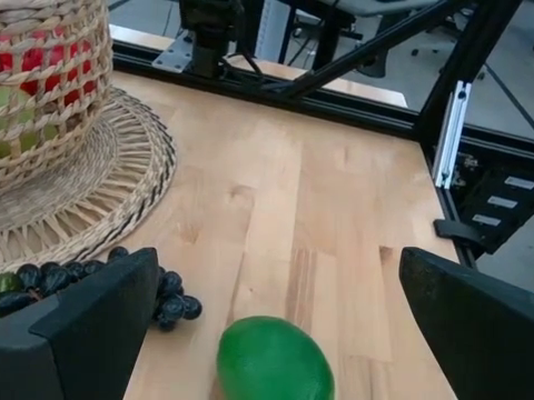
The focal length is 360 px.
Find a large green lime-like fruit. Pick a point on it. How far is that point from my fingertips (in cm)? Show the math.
Where the fingertips would meet: pixel (277, 266), depth ≈ 11.0 cm
Large green lime-like fruit: pixel (272, 365), depth ≈ 21.7 cm
Forward = object depth - fingertip depth = 21.7 - 11.0 = 10.7 cm
Right of the fingertips ≈ 0.7 cm
Down from the fingertips ≈ 7.8 cm
Total distance = sqrt(forward^2 + right^2 + down^2) = sqrt(10.7^2 + 0.7^2 + 7.8^2) = 13.3 cm
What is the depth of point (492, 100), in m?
2.86
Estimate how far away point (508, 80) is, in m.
3.20
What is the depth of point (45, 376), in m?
0.06
